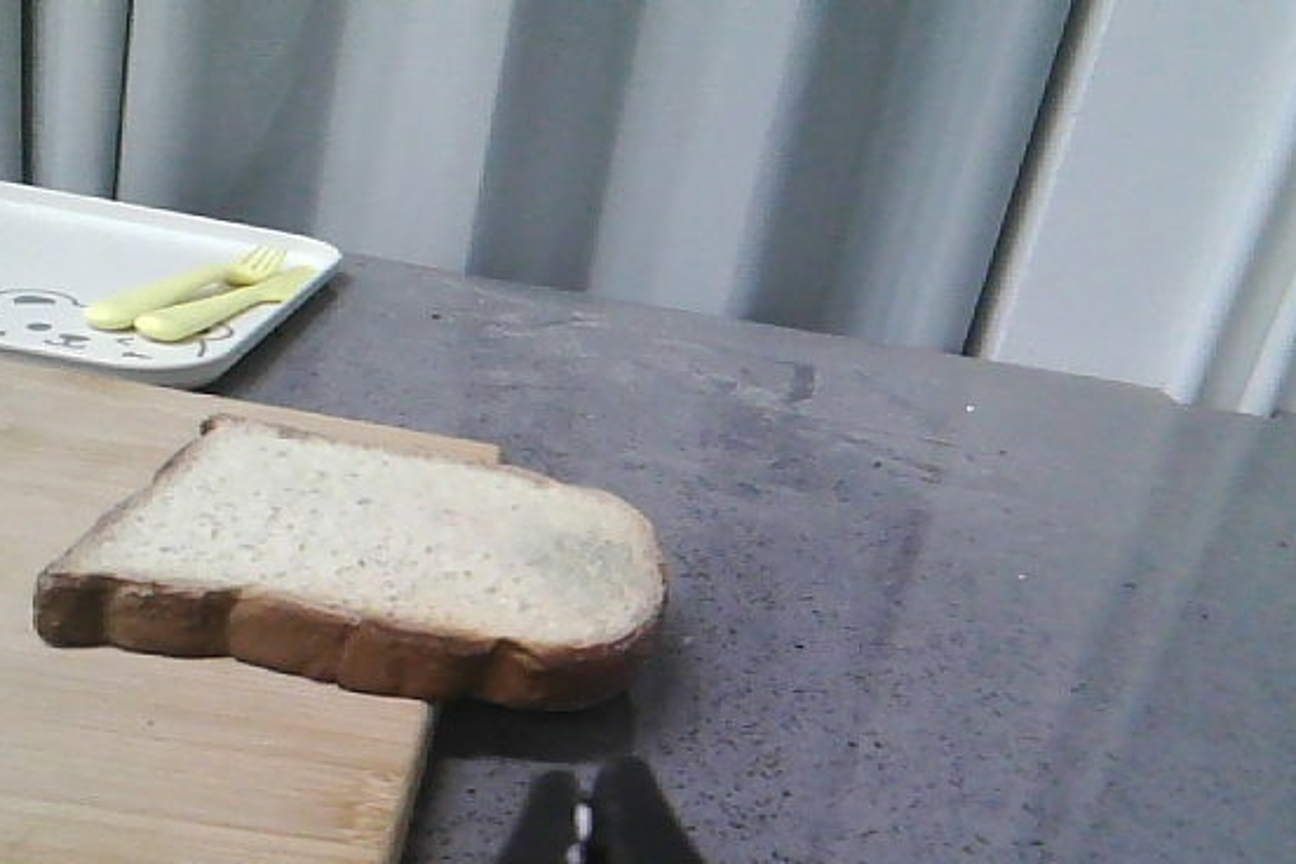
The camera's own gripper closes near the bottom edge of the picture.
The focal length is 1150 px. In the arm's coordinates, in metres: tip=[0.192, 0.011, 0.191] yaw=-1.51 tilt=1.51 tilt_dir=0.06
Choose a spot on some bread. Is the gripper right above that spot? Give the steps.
Bread: at (369, 569)
Going straight down, the gripper lands: below the image
Error right in the image ≈ -0.050 m
Error up in the image ≈ 0.156 m
Image right, in the arm's axes = (cos(yaw), sin(yaw)) = (cos(-1.51), sin(-1.51)) = (0.061, -0.998)
Image up, in the arm's axes = (-sin(yaw), cos(yaw)) = (0.998, 0.061)
Move = error right * image right + error up * image up = -0.050 * (0.061, -0.998) + 0.156 * (0.998, 0.061) = (0.153, 0.059) m
Target = tip + move = (0.192, 0.011) + (0.153, 0.059) = (0.345, 0.070) m
Length of the move = sqrt(0.153^2 + 0.059^2) = 0.164 m
Lined up (within 0.02 m)? 0.164 >= 0.02, so no
